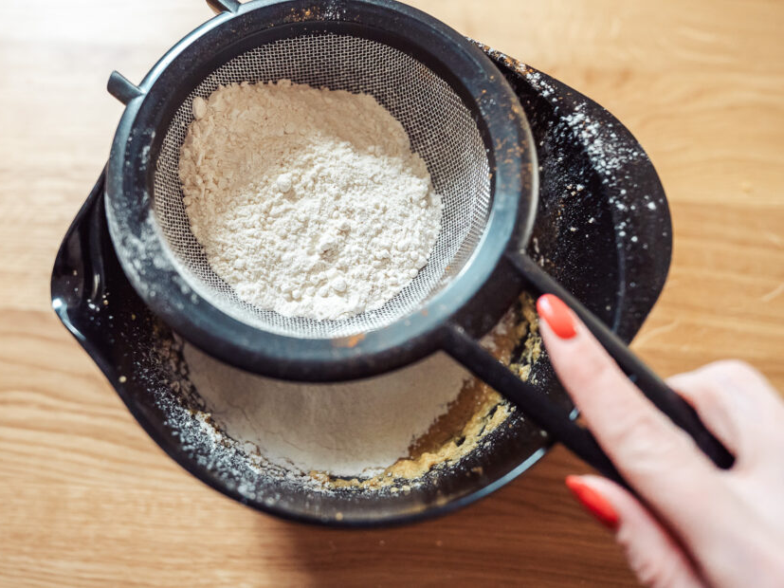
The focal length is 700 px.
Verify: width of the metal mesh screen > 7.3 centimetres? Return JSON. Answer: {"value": true}
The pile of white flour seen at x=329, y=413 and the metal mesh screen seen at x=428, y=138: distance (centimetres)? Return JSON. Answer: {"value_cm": 12.1}
